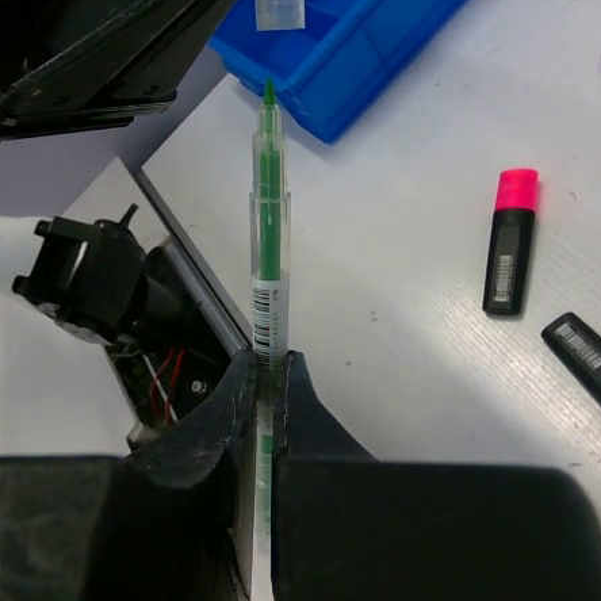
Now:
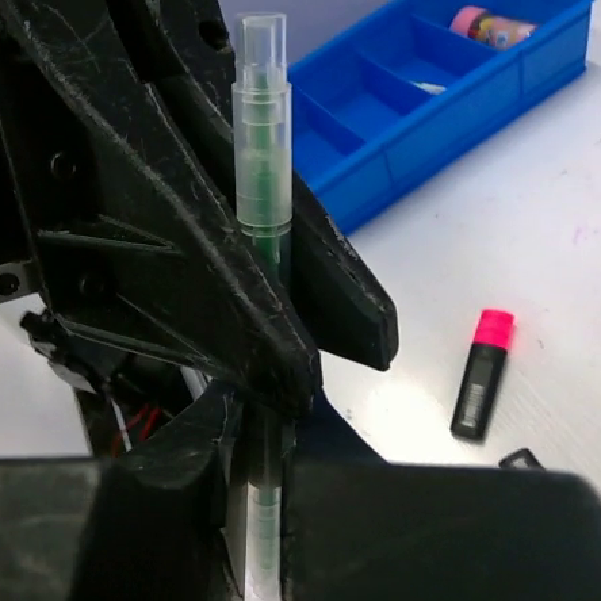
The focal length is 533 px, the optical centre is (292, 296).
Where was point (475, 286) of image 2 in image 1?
[490, 150]
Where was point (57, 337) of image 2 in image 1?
[51, 294]
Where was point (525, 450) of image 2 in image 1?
[570, 314]
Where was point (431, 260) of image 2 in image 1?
[437, 134]
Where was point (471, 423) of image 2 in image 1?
[505, 297]
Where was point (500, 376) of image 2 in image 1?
[530, 241]
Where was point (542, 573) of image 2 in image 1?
on the gripper
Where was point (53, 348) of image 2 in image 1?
[56, 307]
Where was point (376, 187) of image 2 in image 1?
[364, 68]
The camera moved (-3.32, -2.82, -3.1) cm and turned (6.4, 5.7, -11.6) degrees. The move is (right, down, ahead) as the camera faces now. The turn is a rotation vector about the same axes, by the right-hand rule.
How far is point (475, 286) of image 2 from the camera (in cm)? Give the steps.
Same point in image 1: (490, 150)
Lens distortion: small
Without the rotation = (490, 150) rotated by (-6.4, -5.7, 11.6) degrees = (447, 251)
Disparity in y = 251 - 286 = -35 px
Pixels from centre = 251 - 296 = -45 px
Depth = (focal length * move down - pixels from centre * move ahead) / disparity = (533 * (-2.82) - (-45) * (-3.1)) / (-35) = (-1503.06 - 139.5) / (-35) = -1642.56 / (-35) = 46.9 cm
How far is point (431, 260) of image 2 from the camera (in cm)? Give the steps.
Same point in image 1: (437, 134)
Lens distortion: small
Without the rotation = (437, 134) rotated by (-6.4, -5.7, 11.6) degrees = (401, 225)
Disparity in y = 225 - 260 = -35 px
Pixels from centre = 225 - 296 = -71 px
Depth = (focal length * move down - pixels from centre * move ahead) / disparity = (533 * (-2.82) - (-71) * (-3.1)) / (-35) = (-1503.06 - 220.1) / (-35) = -1723.16 / (-35) = 49.2 cm
